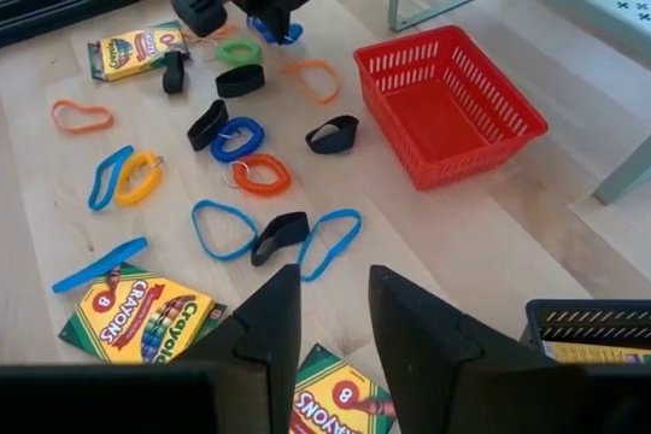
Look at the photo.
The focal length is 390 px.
Shift the hand to face the black basket seen at [646, 324]: how much over and up or down? Answer in a sentence. Translate 21.2 centimetres right and 9.9 centimetres down.
How far apart are the jaw tips and the orange coil seen at [252, 160]? Tell me briefly. 28.4 centimetres, roughly.
how far do the fingers have to go forward to get to the black basket seen at [646, 324]
Tell me briefly. Still 11.5 centimetres.
